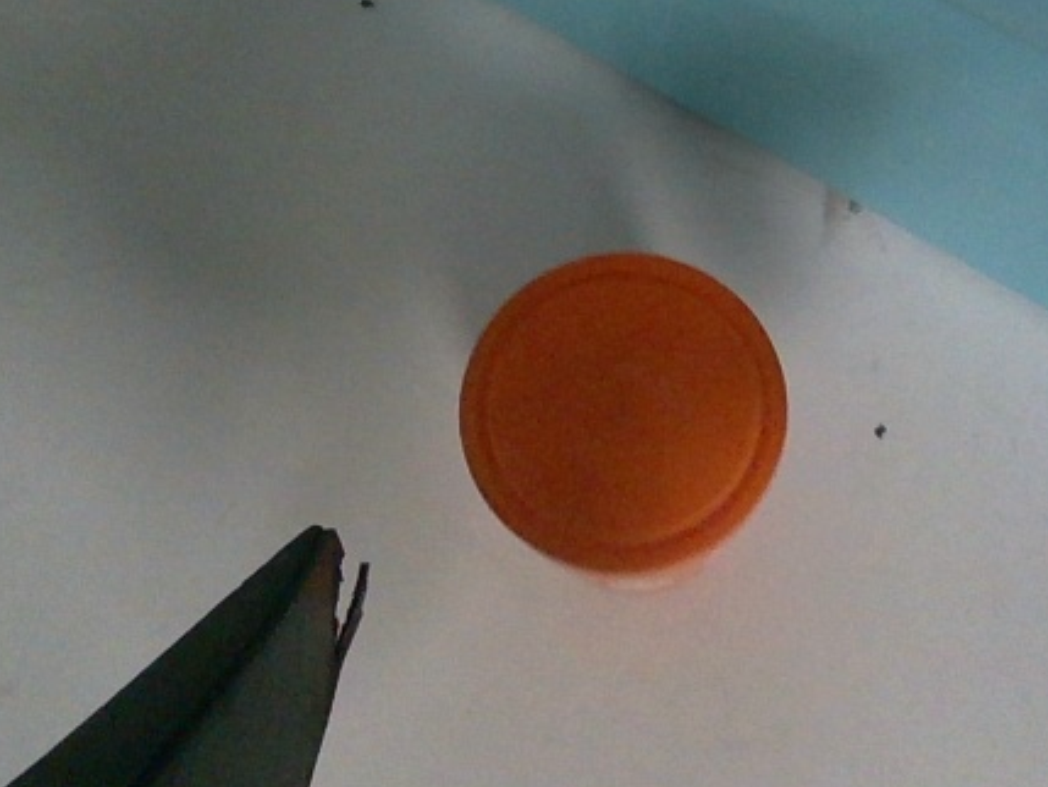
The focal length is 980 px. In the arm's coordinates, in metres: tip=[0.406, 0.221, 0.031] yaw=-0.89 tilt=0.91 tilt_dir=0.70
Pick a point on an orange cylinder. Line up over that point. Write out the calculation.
Orange cylinder: at (624, 409)
Spot straight below the gripper: (676, 579)
Error right in the picture ≈ -0.008 m
Error up in the picture ≈ 0.023 m
Picture right, in the arm's axes = (cos(yaw), sin(yaw)) = (cos(-0.89), sin(-0.89)) = (0.629, -0.777)
Picture up, in the arm's axes = (-sin(yaw), cos(yaw)) = (0.777, 0.629)
Move = error right × picture right + error up × picture up = -0.008 × (0.629, -0.777) + 0.023 × (0.777, 0.629) = (0.013, 0.021) m
Target = tip + move = (0.406, 0.221) + (0.013, 0.021) = (0.419, 0.242) m
Distance to move = √(0.013² + 0.021²) = 0.025 m
Lined up before the move (within 0.02 m)? 0.025 ≥ 0.02, so no
